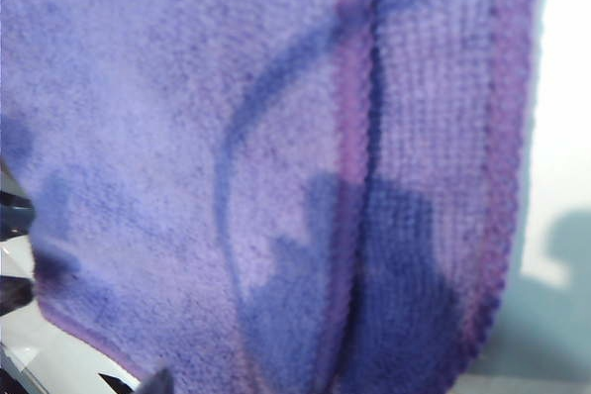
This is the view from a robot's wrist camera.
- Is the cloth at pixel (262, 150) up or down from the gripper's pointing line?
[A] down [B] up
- [B]
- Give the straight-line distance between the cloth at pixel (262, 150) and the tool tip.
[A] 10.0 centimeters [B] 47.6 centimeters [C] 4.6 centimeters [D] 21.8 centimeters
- [C]
